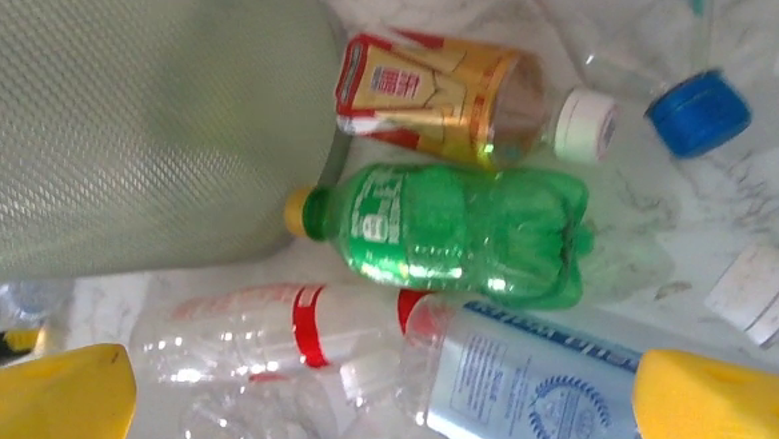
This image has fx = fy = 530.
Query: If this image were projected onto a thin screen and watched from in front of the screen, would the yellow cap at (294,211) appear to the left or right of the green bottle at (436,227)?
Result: left
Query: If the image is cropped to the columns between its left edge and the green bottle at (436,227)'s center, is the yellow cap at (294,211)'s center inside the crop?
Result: yes
